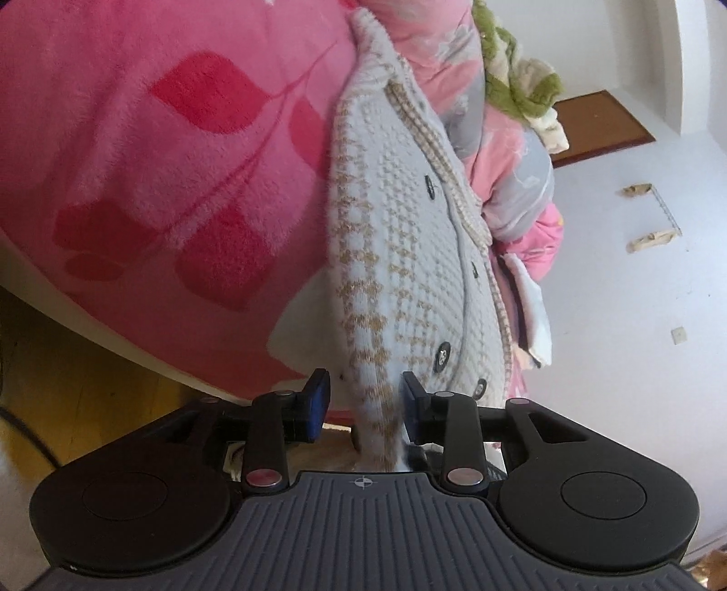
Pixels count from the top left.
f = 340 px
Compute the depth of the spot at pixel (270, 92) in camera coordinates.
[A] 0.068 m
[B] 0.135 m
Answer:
[B] 0.135 m
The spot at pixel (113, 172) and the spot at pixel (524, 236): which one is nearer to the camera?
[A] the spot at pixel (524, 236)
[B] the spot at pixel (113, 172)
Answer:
[B] the spot at pixel (113, 172)
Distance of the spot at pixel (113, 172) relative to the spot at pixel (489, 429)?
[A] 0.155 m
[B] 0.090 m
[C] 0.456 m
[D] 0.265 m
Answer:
[A] 0.155 m
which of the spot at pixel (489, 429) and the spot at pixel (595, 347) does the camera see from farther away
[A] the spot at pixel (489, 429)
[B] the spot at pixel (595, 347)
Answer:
[B] the spot at pixel (595, 347)
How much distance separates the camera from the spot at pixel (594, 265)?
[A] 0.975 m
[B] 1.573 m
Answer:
[B] 1.573 m
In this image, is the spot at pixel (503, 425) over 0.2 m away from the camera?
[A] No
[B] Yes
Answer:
[A] No
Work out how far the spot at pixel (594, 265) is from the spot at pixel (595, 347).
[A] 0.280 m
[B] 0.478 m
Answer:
[B] 0.478 m
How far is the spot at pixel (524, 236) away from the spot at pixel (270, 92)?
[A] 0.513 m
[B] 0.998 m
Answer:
[B] 0.998 m
